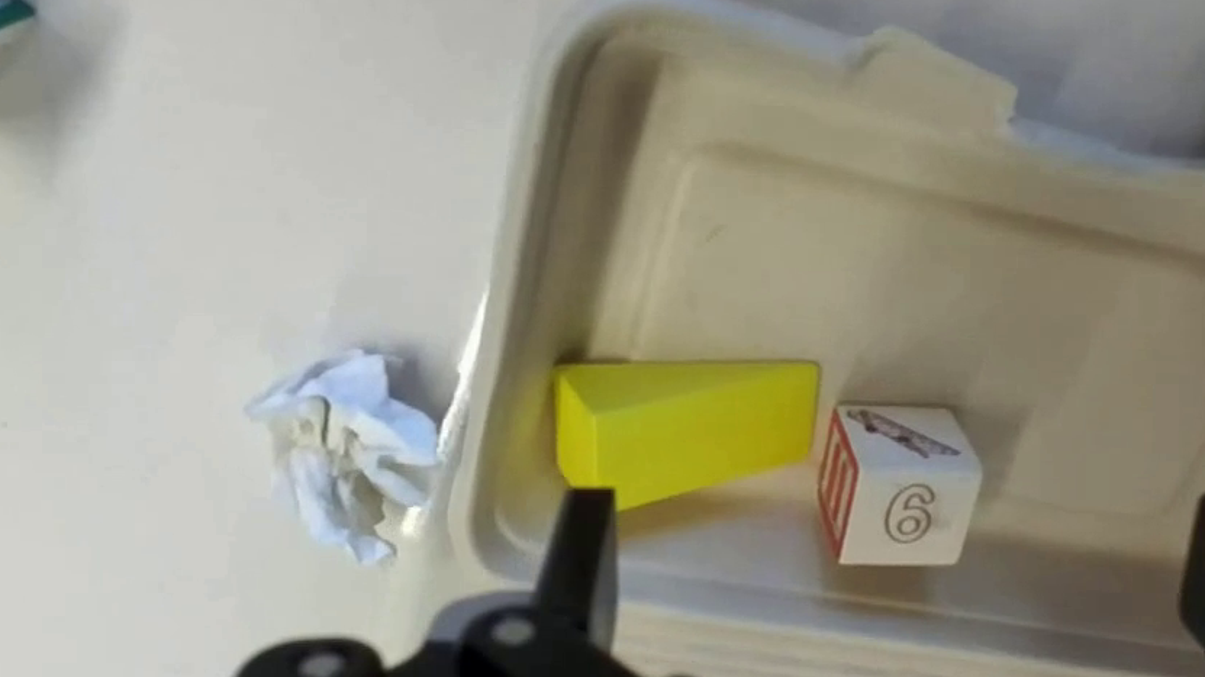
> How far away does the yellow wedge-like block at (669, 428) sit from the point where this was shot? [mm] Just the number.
248
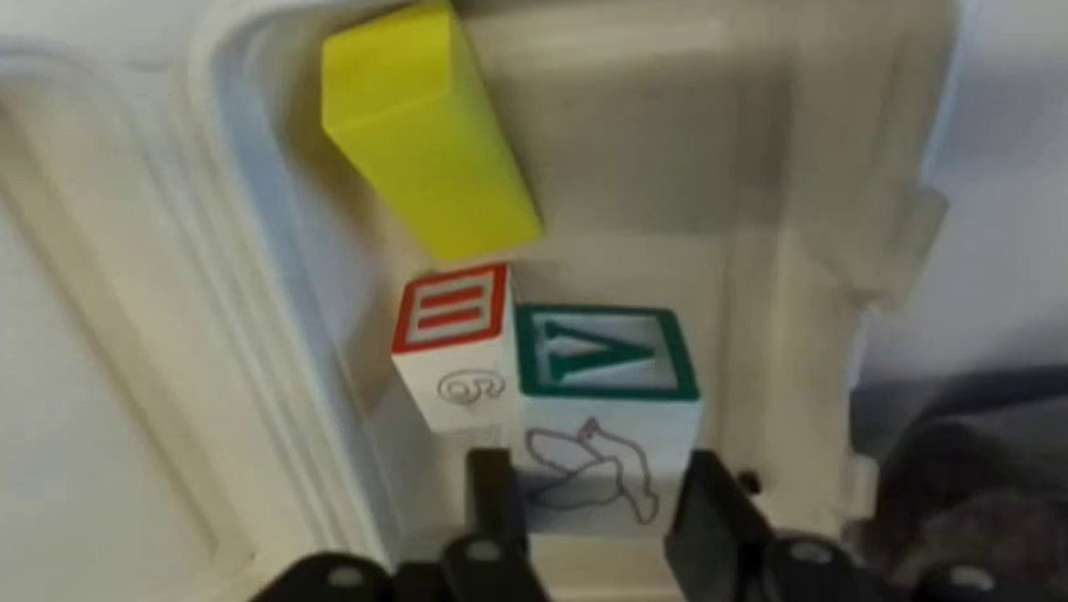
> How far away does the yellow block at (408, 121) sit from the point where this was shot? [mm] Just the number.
191
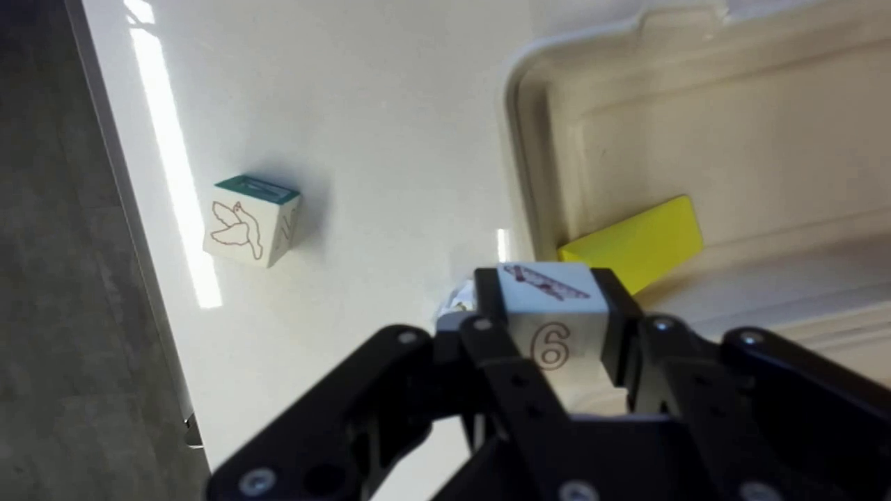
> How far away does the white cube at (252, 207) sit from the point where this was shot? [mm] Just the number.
215
